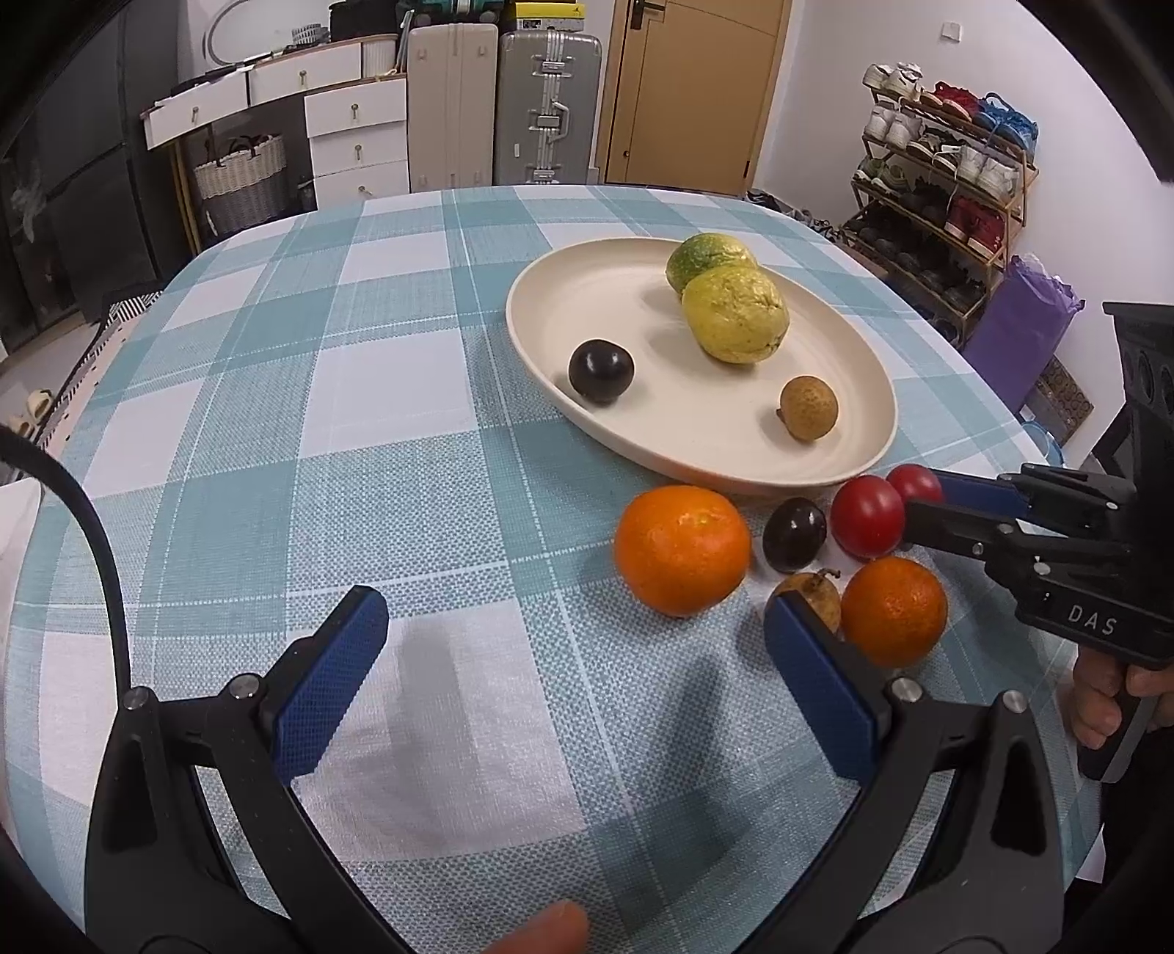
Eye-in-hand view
Input: Someone named the side of the orange seen at (682, 541) that the red tomato seen at (866, 518) is on and got it wrong. Which side did they name, right or left?
Output: Left.
Input: Tallying items from right to left across the image, does the red tomato seen at (866, 518) get tallied before the orange seen at (682, 541)?
Output: Yes.
